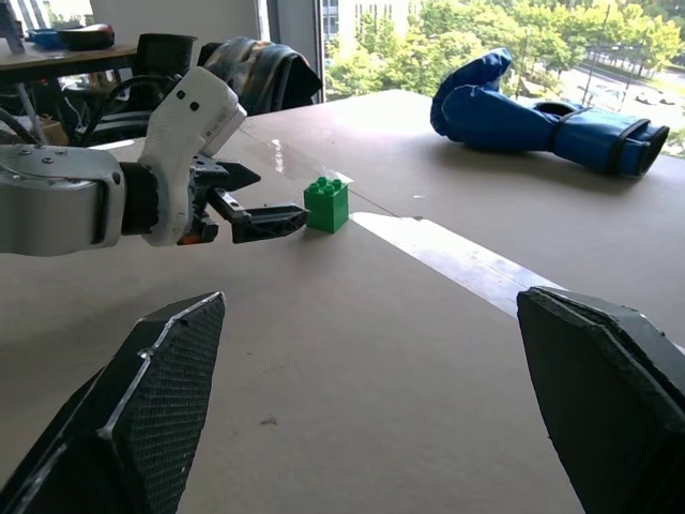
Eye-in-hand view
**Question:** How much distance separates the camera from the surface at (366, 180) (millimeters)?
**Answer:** approximately 496 millimeters

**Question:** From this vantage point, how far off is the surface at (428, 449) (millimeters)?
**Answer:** approximately 209 millimeters

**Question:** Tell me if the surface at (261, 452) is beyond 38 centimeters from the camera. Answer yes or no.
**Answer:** no

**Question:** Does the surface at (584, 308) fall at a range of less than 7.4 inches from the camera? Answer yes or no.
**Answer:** yes

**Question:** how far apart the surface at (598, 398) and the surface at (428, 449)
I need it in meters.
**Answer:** approximately 0.16 meters

